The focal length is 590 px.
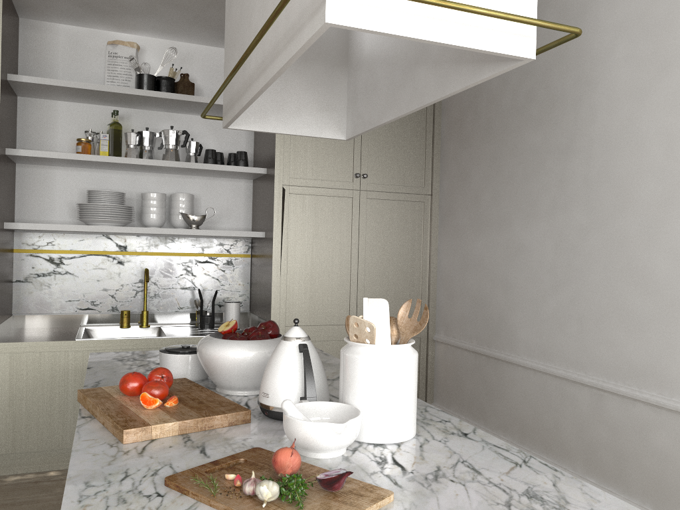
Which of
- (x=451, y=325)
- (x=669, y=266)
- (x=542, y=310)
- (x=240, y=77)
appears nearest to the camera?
(x=240, y=77)

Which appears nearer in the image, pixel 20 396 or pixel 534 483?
pixel 534 483

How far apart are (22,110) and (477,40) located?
10.0 feet

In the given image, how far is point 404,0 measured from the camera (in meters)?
0.97

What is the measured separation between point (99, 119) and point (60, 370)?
4.78ft

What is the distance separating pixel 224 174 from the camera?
11.6 ft

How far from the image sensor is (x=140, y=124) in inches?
138

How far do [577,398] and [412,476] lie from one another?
5.71 feet

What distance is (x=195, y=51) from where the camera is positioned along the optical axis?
3620 millimetres

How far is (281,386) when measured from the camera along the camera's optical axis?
1.37 meters

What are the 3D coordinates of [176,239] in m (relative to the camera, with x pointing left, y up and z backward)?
(1.00, 0.09, -3.58)

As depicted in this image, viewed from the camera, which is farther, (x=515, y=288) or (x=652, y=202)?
(x=515, y=288)

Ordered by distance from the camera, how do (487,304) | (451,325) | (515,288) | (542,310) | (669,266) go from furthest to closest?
(451,325) > (487,304) > (515,288) > (542,310) > (669,266)

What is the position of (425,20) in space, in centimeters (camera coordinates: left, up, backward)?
(-14, 39, -98)

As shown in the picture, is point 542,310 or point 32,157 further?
point 32,157

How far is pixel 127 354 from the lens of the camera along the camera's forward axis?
219 centimetres

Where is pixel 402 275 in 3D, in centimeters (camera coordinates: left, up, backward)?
(-38, -12, -360)

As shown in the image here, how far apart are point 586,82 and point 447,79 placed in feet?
4.95

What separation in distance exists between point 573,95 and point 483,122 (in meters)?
0.68

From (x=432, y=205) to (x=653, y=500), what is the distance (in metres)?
1.98

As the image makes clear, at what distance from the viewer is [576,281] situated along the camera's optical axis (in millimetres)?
2563

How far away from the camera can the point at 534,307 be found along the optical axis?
2.81m

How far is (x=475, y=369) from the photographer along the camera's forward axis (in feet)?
10.7
